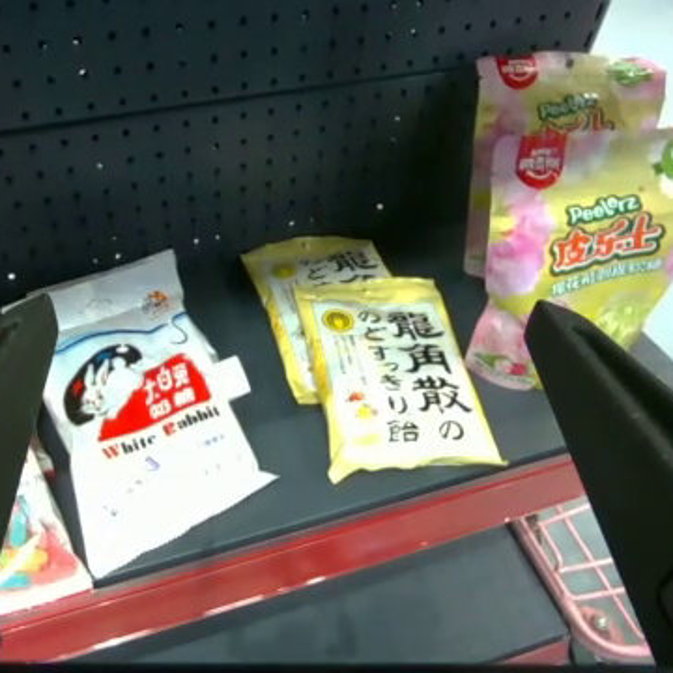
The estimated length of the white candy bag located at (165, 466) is 20.8cm.
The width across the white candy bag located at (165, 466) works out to 12.0cm.
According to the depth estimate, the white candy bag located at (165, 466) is 42.1cm from the camera.
